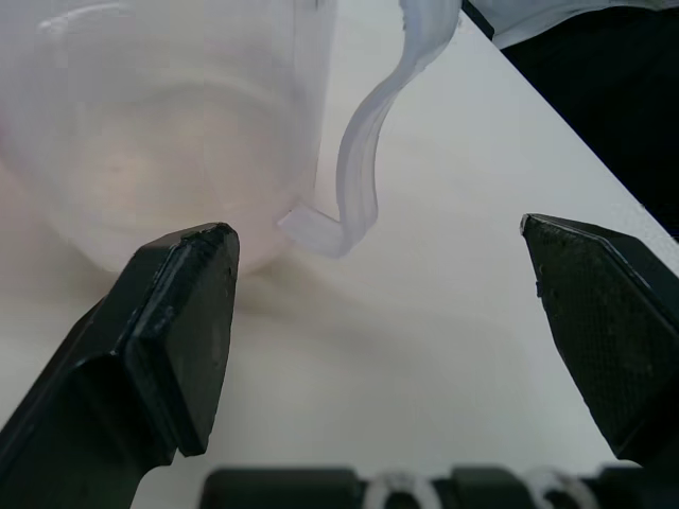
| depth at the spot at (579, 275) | 75 millimetres |
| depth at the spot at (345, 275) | 128 millimetres |
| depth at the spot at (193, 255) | 71 millimetres |
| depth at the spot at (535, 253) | 93 millimetres |
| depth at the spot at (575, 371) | 77 millimetres |
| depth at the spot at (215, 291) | 78 millimetres |
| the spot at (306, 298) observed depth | 123 millimetres |
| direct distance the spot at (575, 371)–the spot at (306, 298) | 72 millimetres |
